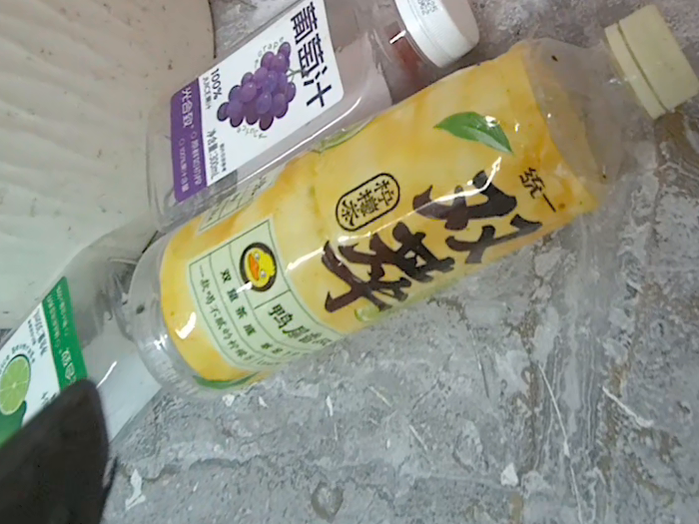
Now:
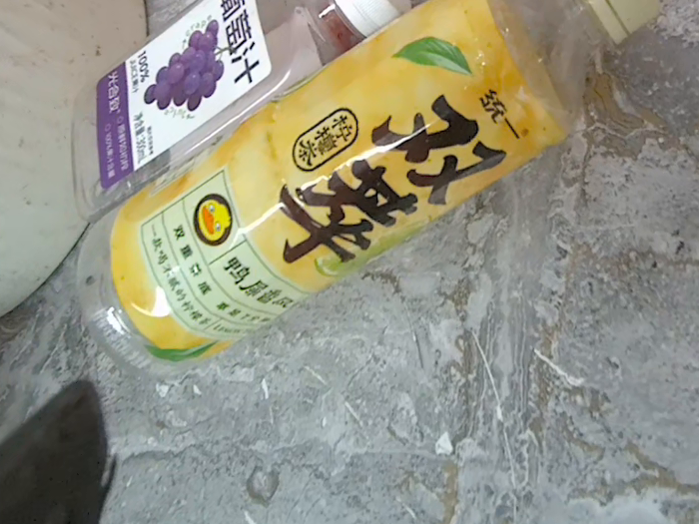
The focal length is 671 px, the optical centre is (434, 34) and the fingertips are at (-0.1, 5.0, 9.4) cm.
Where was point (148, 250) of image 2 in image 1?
[196, 289]
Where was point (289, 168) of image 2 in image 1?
[331, 225]
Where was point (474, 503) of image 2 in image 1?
out of view
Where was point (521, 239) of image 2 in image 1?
[590, 274]
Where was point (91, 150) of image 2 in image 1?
[165, 162]
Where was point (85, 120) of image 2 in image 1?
[159, 133]
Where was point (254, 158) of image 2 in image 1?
[298, 210]
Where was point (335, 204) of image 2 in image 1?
[375, 262]
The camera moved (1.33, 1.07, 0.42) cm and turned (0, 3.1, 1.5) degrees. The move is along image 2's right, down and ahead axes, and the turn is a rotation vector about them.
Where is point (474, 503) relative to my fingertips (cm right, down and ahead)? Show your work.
In image 1: out of view, so can't triangulate
Depth by eye ≈ 20.6 cm
Right of the camera ≈ 1.3 cm
Down from the camera ≈ 13.5 cm
Offset = (right, down, depth) - fingertips = (1.3, 13.5, 20.6) - (-0.1, 5.0, 9.4) = (1.4, 8.5, 11.2) cm
Between the fingers? no
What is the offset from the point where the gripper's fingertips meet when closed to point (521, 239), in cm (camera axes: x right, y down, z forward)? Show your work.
In image 1: (590, 274)
Lens distortion: small
Without the rotation = (590, 274) rotated by (0, -3.1, -1.5) degrees = (558, 268)
Shift in x = 558 - 521 = 37 px
Pixels from centre = 558 - 434 = 124 px
Depth = (focal length × move right - pixels from centre × move ahead) / shift = (671 × 1.33 - 124 × 0.42) / 37 = (892.43 - 52.08) / 37 = 840.35 / 37 = 22.7 cm
Right of the camera ≈ 3.0 cm
Down from the camera ≈ 6.5 cm
Offset = (right, down, depth) - fingertips = (3.0, 6.5, 22.7) - (-0.1, 5.0, 9.4) = (3.1, 1.5, 13.3) cm
Between the fingers? no
